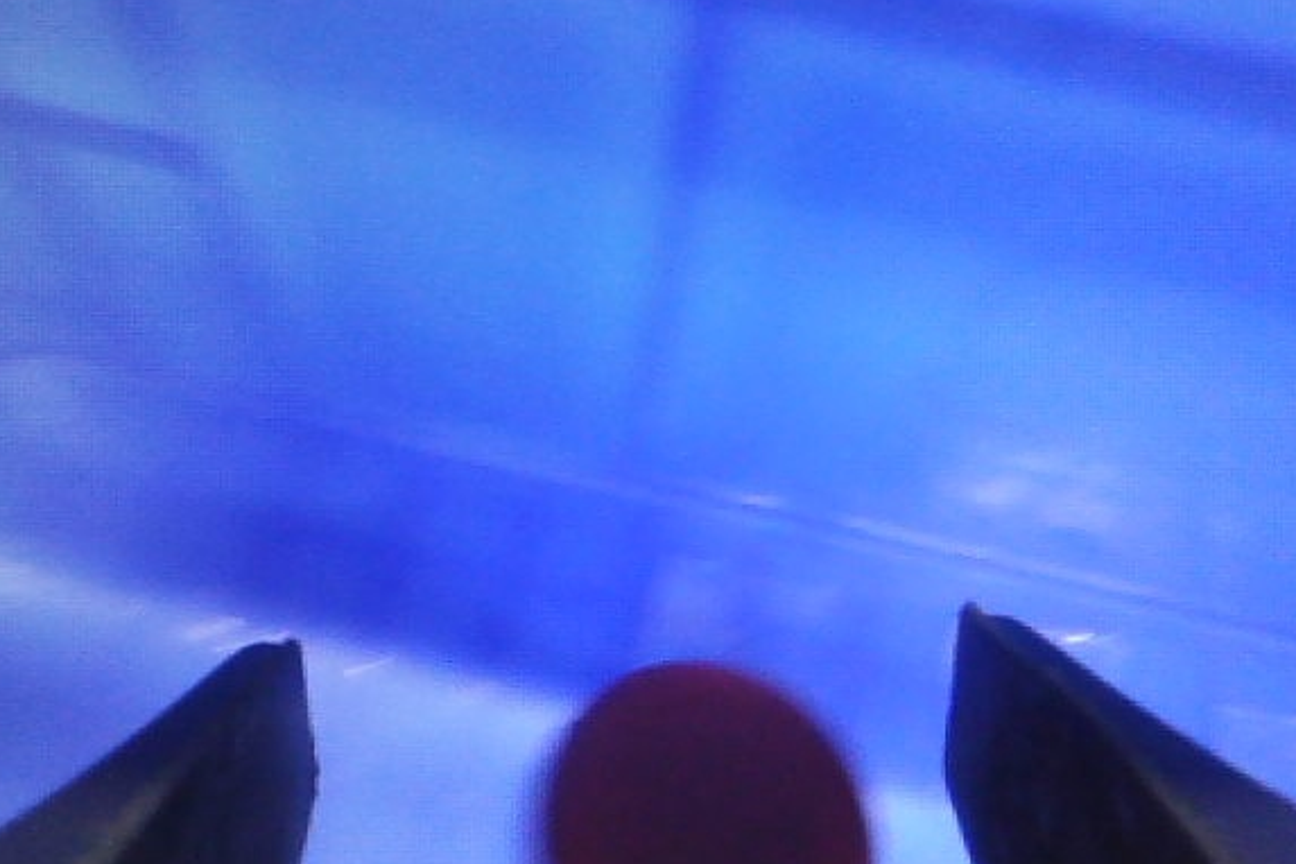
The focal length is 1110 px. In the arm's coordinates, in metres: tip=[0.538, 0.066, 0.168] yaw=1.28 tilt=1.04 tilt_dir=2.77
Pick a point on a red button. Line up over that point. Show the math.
Red button: pixel (711, 819)
Spot straight below the gripper: (623, 754)
Error right in the image ≈ 0.010 m
Error up in the image ≈ -0.006 m
Image right, in the arm's axes = (cos(yaw), sin(yaw)) = (cos(1.28), sin(1.28)) = (0.287, 0.958)
Image up, in the arm's axes = (-sin(yaw), cos(yaw)) = (-0.958, 0.287)
Move = error right × image right + error up × image up = 0.010 × (0.287, 0.958) + (-0.006) × (-0.958, 0.287) = (0.009, 0.008) m
Target = tip + move = (0.538, 0.066) + (0.009, 0.008) = (0.547, 0.074) m
Distance to move = √(0.009² + 0.008²) = 0.012 m
Lined up before the move (within 0.02 m)? 0.012 < 0.02, so yes
